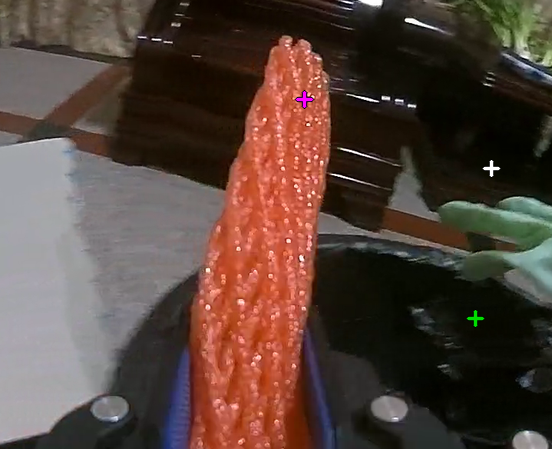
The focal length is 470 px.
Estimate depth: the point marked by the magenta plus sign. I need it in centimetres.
About 12.4 cm.
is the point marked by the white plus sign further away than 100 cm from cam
Yes.
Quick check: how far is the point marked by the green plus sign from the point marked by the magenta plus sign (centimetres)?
About 32.0 cm.
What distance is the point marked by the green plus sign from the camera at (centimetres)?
About 37.5 cm.
